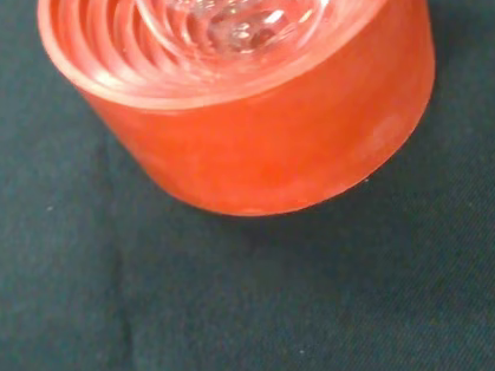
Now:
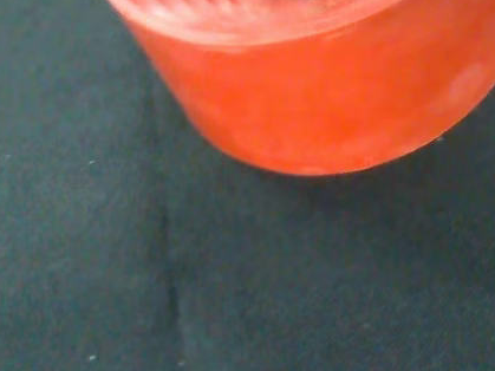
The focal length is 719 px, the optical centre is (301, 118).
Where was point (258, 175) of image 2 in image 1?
[205, 217]
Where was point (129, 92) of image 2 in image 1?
[85, 141]
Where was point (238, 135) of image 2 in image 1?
[184, 182]
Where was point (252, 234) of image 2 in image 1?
[199, 272]
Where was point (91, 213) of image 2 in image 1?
[51, 257]
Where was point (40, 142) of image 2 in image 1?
[2, 190]
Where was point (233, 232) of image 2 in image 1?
[182, 270]
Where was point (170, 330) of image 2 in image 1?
[126, 363]
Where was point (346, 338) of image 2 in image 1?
[284, 364]
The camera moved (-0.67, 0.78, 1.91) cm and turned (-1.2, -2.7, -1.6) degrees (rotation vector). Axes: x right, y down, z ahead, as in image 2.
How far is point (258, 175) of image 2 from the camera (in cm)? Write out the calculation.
Match in image 1: (205, 217)
Lens distortion: small
With the camera's turn undone = (205, 217) rotated by (1.2, 2.7, 1.6) degrees = (237, 199)
Shift in y = 199 - 175 = 24 px
Pixels from centre = 199 - 118 = 81 px
Depth = (focal length * move down - pixels from centre * move ahead) / shift = (719 * 0.78 - 81 * 1.91) / 24 = (560.82 - 154.71) / 24 = 406.11 / 24 = 16.9 cm
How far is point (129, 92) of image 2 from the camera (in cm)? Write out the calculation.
Match in image 1: (85, 141)
Lens distortion: small
With the camera's turn undone = (85, 141) rotated by (1.2, 2.7, 1.6) degrees = (121, 120)
Shift in y = 120 - 92 = 28 px
Pixels from centre = 120 - 118 = 2 px
Depth = (focal length * move down - pixels from centre * move ahead) / shift = (719 * 0.78 - 2 * 1.91) / 28 = (560.82 - 3.82) / 28 = 557 / 28 = 19.9 cm
